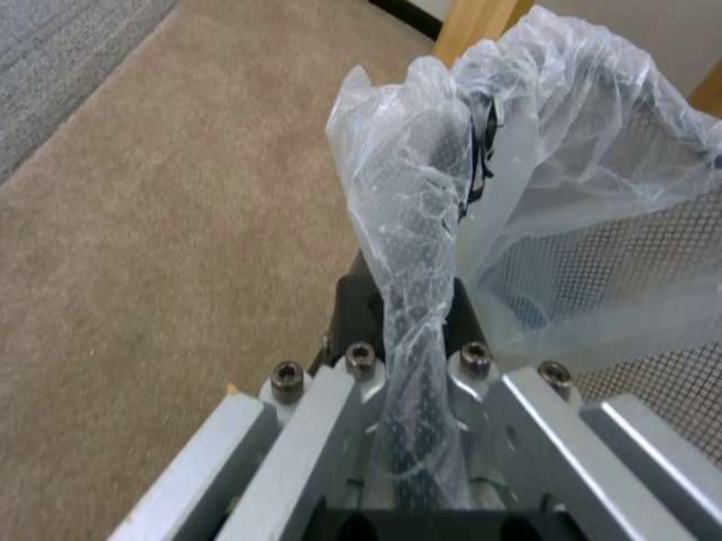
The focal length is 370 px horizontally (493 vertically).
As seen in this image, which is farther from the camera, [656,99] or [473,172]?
[656,99]

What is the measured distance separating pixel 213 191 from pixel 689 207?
1.675 ft

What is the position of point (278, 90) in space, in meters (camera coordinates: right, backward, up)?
(-0.156, -0.703, 0.265)

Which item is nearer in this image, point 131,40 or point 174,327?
point 174,327

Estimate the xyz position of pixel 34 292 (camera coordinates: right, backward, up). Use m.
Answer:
(-0.336, -0.372, -0.015)

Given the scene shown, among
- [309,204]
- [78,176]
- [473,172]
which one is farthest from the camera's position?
[309,204]

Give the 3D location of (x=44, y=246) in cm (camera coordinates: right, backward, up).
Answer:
(-34.8, -39.8, 2.2)

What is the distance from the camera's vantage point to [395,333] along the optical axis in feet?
0.323

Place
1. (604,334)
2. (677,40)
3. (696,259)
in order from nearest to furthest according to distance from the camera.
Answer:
(696,259) < (604,334) < (677,40)

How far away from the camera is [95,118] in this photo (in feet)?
1.671

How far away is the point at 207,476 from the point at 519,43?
0.136m

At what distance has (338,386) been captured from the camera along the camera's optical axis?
0.272 ft

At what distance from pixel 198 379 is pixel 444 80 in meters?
0.368

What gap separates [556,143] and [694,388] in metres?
0.139

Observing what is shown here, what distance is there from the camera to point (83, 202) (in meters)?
0.441

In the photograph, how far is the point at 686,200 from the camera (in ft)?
0.545

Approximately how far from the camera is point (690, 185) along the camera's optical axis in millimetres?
162

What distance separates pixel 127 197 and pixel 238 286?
0.170 meters

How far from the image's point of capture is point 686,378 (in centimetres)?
19.2

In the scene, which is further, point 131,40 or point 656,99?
point 131,40

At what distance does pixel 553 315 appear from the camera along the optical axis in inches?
8.17

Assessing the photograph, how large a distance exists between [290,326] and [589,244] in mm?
350

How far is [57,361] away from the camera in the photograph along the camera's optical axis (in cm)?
35.0
